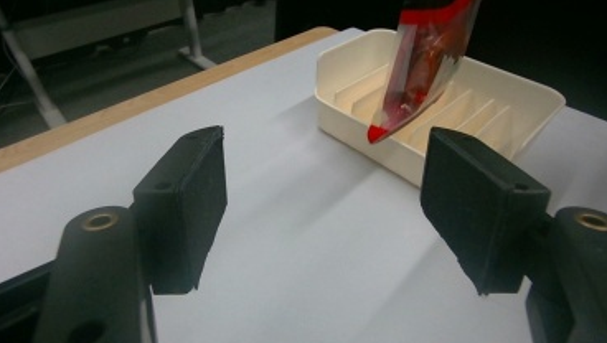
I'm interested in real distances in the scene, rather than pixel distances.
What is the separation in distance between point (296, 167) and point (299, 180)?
22mm

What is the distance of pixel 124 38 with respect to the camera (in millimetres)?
2031

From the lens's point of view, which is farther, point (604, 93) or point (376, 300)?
point (604, 93)

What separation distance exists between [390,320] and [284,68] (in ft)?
1.39

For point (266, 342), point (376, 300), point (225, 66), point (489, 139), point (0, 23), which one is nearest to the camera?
point (266, 342)

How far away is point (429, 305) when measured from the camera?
288 millimetres

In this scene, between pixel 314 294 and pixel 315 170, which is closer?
pixel 314 294

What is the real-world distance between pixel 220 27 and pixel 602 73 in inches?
85.17

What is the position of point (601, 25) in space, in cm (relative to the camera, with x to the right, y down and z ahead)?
(56.0, -27.4, 66.7)

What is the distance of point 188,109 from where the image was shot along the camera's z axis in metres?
0.48

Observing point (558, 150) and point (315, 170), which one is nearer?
point (315, 170)

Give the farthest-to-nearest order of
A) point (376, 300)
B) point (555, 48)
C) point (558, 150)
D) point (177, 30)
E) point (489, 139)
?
point (177, 30) > point (555, 48) > point (558, 150) > point (489, 139) > point (376, 300)

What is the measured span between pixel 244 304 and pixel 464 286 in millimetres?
184

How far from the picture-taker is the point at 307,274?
30.5 cm

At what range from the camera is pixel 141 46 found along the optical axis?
208.5 centimetres

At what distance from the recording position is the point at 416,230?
1.130ft

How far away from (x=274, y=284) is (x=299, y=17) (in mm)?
1448

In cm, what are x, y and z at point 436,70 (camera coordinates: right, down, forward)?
(8.7, -6.7, 23.4)

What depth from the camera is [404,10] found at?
0.19 metres

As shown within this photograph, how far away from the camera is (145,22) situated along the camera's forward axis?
67.46 inches

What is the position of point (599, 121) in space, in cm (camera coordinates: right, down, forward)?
(41.5, -7.1, 49.7)

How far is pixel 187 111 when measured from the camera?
1.566 ft

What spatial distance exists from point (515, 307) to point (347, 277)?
13.7 cm
